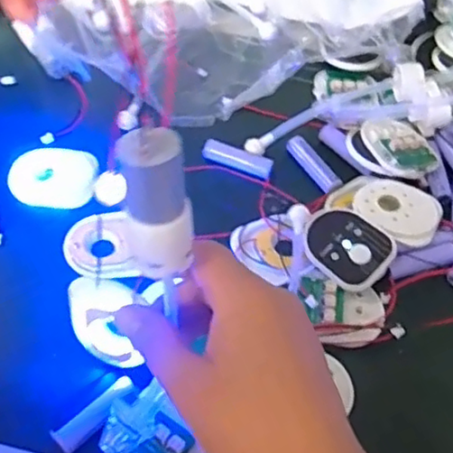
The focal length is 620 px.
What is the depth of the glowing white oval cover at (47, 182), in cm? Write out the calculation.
Endpoints: (7, 176), (97, 176)
Real size ≈ 6.3 cm
Size in the image = 97 - 7 = 90 px
Distance = focal length · real size / size in the image = 620 · 6.3 / 90 = 43.4 cm
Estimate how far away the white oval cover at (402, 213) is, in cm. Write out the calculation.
Endpoints: (364, 183), (434, 235)
Real size ≈ 6.0 cm
Size in the image = √((434 - 364)² + (235 - 183)²) = 87 px
Distance = focal length · real size / size in the image = 620 · 6.0 / 87 = 42.8 cm
